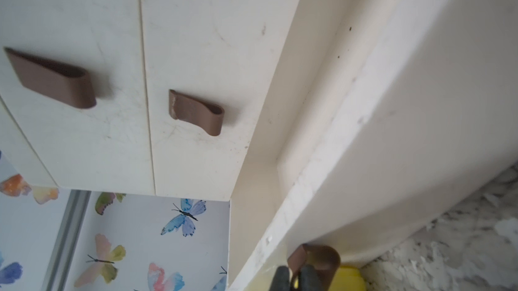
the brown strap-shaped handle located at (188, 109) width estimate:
1.9 centimetres
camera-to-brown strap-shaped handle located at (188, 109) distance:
14.5 centimetres
